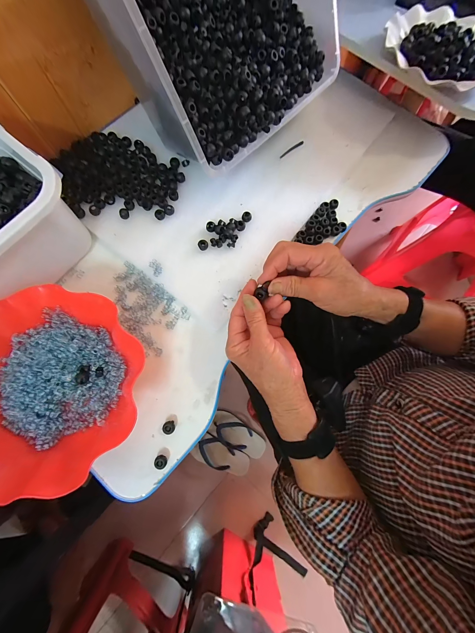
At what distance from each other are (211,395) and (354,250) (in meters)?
1.094

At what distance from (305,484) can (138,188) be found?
1.541 ft

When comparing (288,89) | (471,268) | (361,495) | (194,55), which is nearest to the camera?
(361,495)

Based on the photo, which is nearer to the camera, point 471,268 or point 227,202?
point 227,202

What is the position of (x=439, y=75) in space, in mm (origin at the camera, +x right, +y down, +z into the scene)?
(298, -355, 361)

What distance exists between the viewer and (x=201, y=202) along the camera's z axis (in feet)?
1.283

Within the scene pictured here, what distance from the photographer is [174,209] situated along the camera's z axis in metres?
0.386

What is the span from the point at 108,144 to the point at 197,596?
1230 millimetres

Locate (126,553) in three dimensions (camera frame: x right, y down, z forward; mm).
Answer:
(-366, 779, 805)

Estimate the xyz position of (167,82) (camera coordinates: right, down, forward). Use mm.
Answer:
(-74, -248, 260)

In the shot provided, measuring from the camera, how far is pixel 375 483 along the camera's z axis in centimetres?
29.9

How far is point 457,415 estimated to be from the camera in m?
0.257

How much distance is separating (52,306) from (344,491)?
414 mm

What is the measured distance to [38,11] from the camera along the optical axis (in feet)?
0.963

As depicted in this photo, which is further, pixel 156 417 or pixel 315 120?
pixel 315 120

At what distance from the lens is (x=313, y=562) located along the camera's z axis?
0.837ft

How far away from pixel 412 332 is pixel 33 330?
48.4 cm

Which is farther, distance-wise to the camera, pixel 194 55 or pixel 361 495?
pixel 194 55

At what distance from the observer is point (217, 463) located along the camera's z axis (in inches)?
34.05

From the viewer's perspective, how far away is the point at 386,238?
1106mm

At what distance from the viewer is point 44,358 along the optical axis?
0.309 meters

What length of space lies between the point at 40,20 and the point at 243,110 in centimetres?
26.5

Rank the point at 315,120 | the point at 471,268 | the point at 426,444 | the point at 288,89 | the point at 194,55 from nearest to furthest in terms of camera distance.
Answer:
the point at 426,444
the point at 194,55
the point at 288,89
the point at 315,120
the point at 471,268
